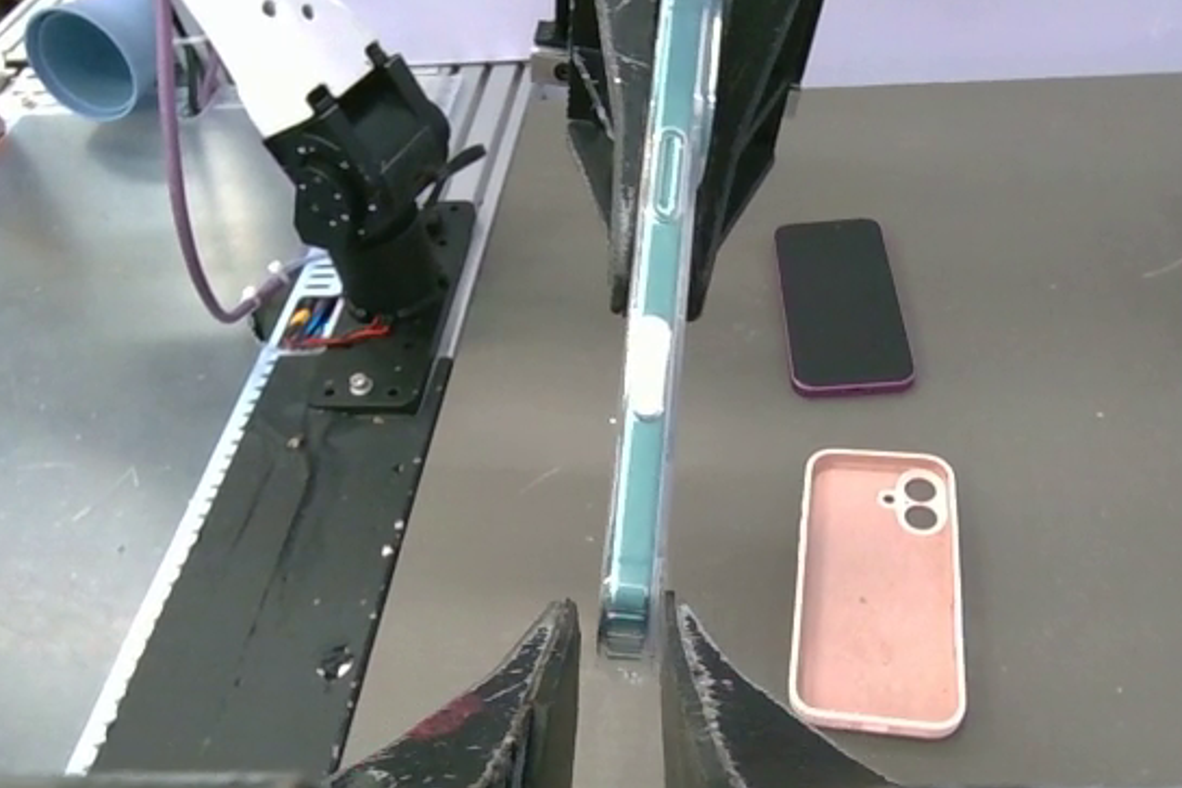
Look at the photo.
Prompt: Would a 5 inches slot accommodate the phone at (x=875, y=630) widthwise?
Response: yep

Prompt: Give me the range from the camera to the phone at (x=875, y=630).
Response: 39.8 centimetres

